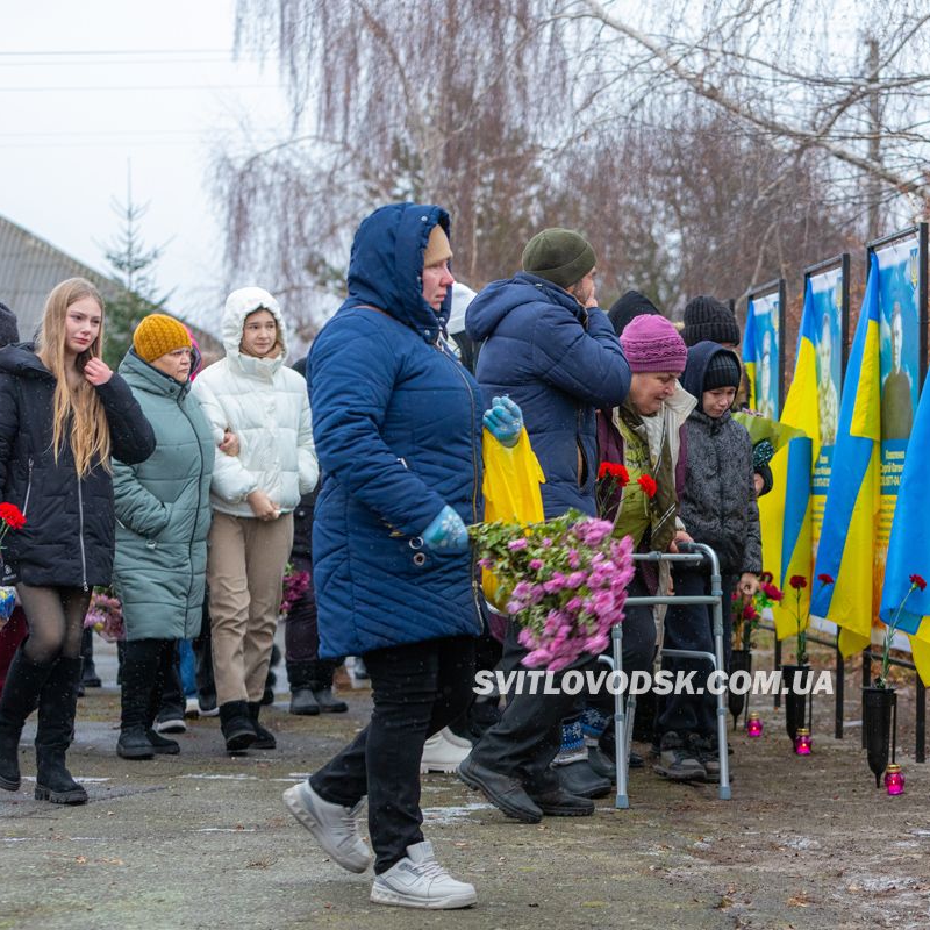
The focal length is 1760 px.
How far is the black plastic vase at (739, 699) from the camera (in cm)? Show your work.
Edges: (740, 649), (737, 720)
Real span ≈ 39.0 cm
Span in the image = √((740 − 737)² + (720 − 649)²) = 71 px
Distance from the camera = focal length × real span / span in the image = 1760 × 39.0 / 71 = 966.8 cm
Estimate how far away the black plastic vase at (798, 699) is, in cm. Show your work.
Edges: (795, 664), (795, 744)
Real span ≈ 39.9 cm
Span in the image = 744 − 664 = 80 px
Distance from the camera = focal length × real span / span in the image = 1760 × 39.9 / 80 = 877.8 cm
